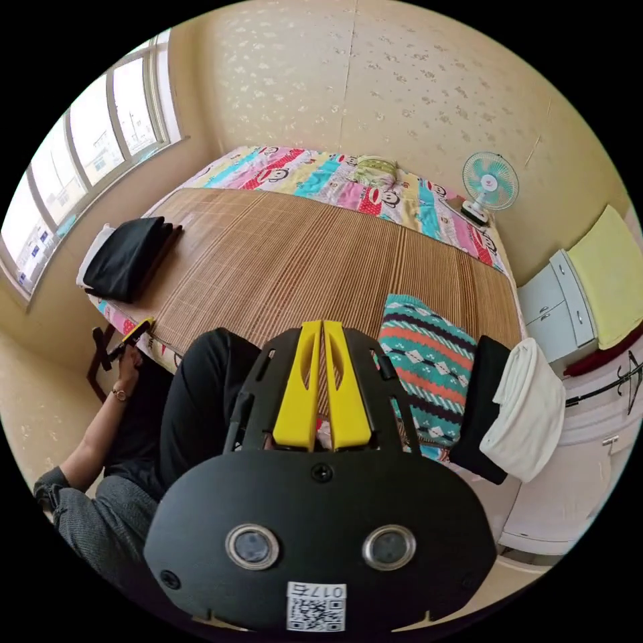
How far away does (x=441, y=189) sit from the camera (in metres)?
1.09

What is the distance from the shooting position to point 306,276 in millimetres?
655

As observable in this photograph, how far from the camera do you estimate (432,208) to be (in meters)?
0.95

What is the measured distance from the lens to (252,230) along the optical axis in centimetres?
74.9

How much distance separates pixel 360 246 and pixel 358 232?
9.1cm

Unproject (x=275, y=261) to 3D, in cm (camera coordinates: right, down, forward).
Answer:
(-16.5, -24.6, 67.7)

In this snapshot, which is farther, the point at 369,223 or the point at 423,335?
the point at 369,223

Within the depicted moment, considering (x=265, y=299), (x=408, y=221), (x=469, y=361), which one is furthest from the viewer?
(x=408, y=221)

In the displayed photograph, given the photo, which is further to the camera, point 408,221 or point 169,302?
point 408,221

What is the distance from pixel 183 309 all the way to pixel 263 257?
36.1 centimetres

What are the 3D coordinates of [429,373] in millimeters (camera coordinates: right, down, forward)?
(284, 121, 429)

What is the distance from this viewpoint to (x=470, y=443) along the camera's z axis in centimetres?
32.7

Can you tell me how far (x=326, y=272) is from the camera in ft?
2.18

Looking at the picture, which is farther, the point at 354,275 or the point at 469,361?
the point at 354,275

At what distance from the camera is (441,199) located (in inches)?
40.44

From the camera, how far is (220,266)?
660 millimetres

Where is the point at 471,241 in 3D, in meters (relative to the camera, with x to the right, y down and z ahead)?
(0.914, -0.508, 0.835)

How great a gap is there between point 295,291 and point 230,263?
0.30 meters

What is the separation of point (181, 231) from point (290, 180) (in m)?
0.71

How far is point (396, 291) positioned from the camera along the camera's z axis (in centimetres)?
65.2

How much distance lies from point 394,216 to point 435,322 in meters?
0.68

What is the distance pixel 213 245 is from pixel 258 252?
0.23 m

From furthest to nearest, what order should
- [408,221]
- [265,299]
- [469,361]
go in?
[408,221]
[265,299]
[469,361]
